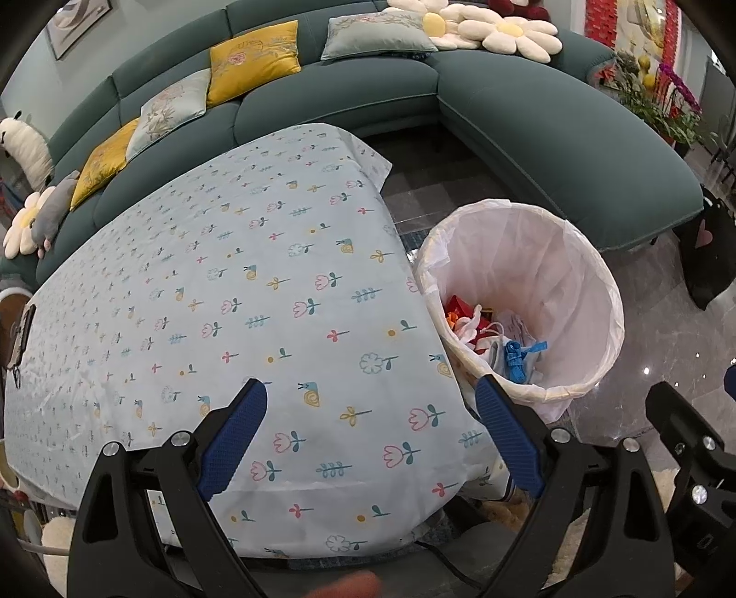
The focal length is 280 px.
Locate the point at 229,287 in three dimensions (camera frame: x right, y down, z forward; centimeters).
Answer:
(-13.9, -1.1, 25.8)

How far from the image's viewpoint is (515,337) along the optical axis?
418 millimetres

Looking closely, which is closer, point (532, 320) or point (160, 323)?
point (160, 323)

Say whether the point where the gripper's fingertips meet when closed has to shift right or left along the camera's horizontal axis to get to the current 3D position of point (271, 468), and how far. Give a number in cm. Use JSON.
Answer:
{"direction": "left", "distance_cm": 6.9}

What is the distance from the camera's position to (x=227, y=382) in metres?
0.21

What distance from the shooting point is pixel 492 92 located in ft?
1.81

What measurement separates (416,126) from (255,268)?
3.064ft

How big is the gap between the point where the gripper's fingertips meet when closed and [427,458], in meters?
0.09

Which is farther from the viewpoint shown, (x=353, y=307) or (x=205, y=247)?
(x=205, y=247)

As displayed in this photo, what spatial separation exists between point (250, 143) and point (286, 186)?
0.697ft

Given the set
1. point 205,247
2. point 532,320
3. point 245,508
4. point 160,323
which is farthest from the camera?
point 532,320

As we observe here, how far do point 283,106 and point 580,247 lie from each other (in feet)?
2.88

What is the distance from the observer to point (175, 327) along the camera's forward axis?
0.799 ft

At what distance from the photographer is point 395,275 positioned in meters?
0.24

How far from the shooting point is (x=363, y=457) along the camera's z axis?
16.7cm

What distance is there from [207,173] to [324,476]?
495 millimetres

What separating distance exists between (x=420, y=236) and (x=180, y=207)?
0.66 m

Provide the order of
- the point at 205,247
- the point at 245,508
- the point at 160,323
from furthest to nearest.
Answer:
the point at 205,247, the point at 160,323, the point at 245,508

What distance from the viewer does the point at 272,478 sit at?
163mm

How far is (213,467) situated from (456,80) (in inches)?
38.97

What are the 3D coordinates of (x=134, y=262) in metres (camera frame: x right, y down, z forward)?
(-0.360, -0.055, 0.321)

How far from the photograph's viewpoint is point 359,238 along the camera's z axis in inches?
10.31

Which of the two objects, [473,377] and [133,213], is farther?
[133,213]

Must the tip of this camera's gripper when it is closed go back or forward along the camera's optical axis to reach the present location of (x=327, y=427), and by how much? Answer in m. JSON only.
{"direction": "forward", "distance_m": 0.050}

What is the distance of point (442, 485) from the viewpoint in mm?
150

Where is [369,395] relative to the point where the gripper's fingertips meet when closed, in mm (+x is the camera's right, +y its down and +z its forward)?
(1, 33, 59)

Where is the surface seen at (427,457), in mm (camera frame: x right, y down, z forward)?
(38, 104, 162)
